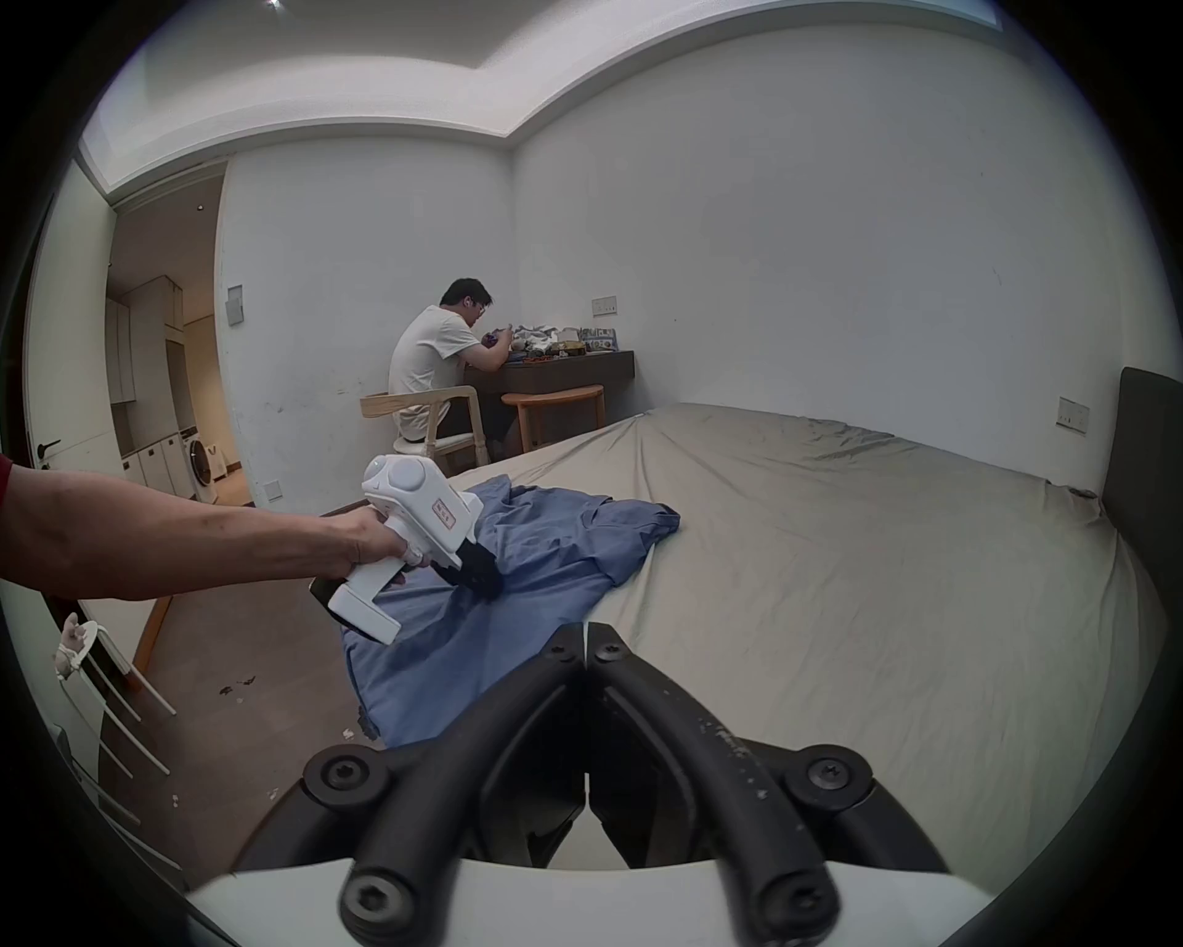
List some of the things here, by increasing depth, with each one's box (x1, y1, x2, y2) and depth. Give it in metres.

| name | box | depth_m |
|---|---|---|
| blue garment | [343, 475, 680, 747] | 0.502 |
| wooden chair | [360, 385, 490, 465] | 1.272 |
| brown wooden stool | [502, 384, 605, 452] | 1.323 |
| dark wooden desk | [462, 351, 635, 396] | 1.623 |

